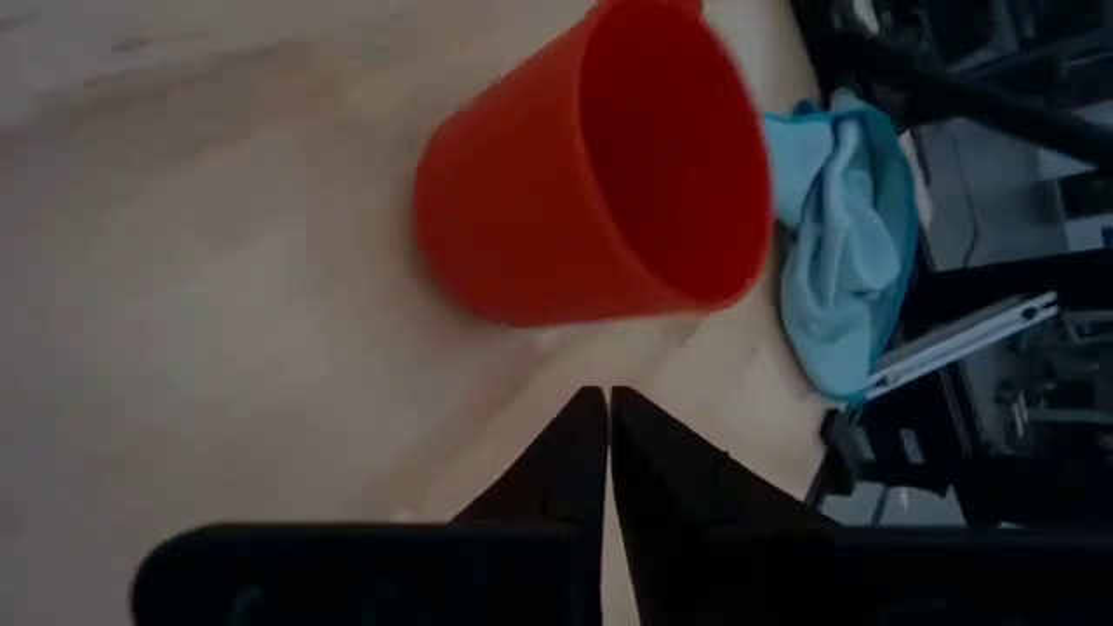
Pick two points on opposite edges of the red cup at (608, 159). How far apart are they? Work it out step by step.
True size ~ 11.0 cm
Opposite edges: (416, 176), (765, 146)
Apparent size = sqrt((765 - 416)**2 + (176 - 146)**2) = 350 px
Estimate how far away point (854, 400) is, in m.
0.41
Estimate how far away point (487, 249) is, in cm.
16.0
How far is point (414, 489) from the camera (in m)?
0.19
